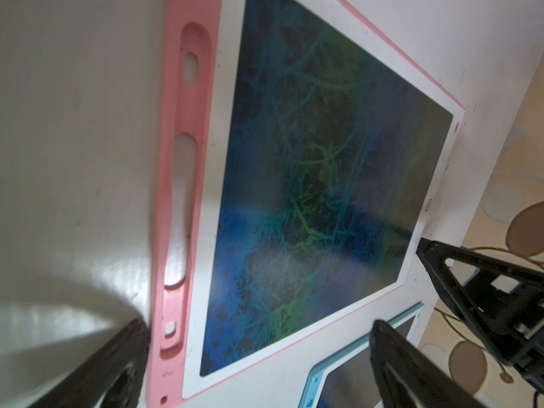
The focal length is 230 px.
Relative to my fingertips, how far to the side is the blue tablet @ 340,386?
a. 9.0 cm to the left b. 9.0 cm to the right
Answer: b
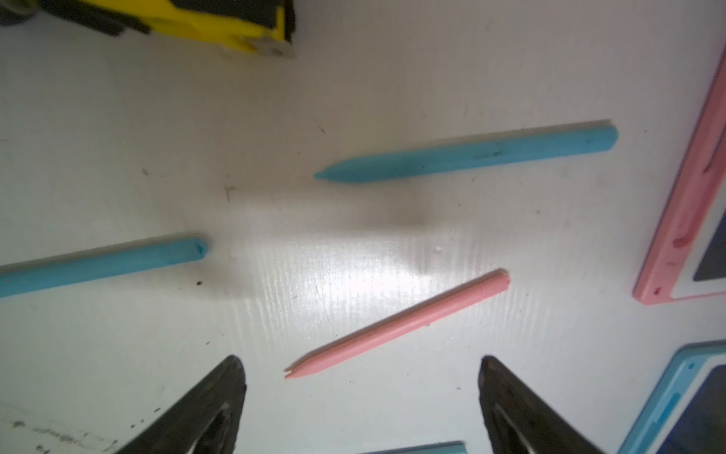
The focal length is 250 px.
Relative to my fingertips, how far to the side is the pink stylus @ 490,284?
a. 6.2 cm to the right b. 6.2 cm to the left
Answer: a
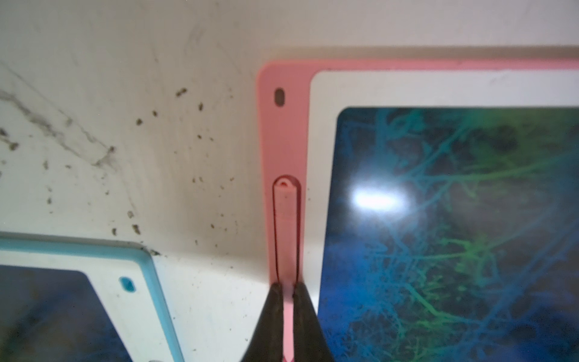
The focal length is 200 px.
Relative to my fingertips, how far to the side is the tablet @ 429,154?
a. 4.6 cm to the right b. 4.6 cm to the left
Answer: a
